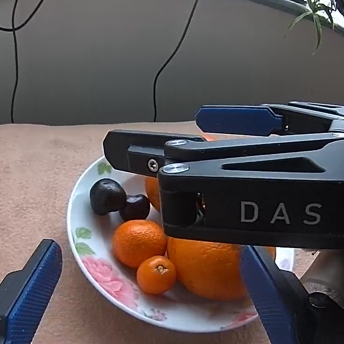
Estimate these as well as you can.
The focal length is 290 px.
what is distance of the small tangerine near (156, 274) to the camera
about 163mm
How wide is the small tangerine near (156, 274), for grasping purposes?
about 25mm
